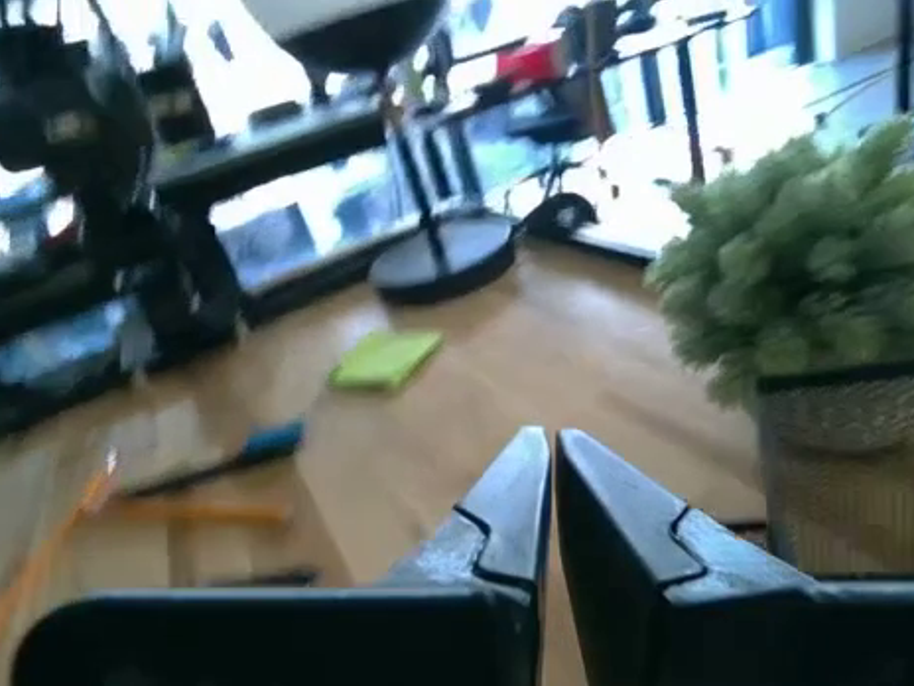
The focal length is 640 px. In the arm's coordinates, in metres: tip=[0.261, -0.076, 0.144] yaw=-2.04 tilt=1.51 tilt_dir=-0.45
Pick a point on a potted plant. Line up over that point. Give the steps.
Potted plant: at (844, 267)
Going straight down, the gripper lands: below the picture
Offset right in the picture ~ 0.116 m
Offset up in the picture ~ 0.145 m
Picture right, in the arm's axes = (cos(yaw), sin(yaw)) = (cos(-2.04), sin(-2.04)) = (-0.452, -0.892)
Picture up, in the arm's axes = (-sin(yaw), cos(yaw)) = (0.892, -0.452)
Move = offset right * picture right + offset up * picture up = 0.116 * (-0.452, -0.892) + 0.145 * (0.892, -0.452) = (0.077, -0.169) m
New position = tip + move = (0.261, -0.076) + (0.077, -0.169) = (0.338, -0.245) m
Distance to move = sqrt(0.077**2 + (-0.169)**2) = 0.186 m
Already lined up (within 0.02 m)? 0.186 >= 0.02, so no
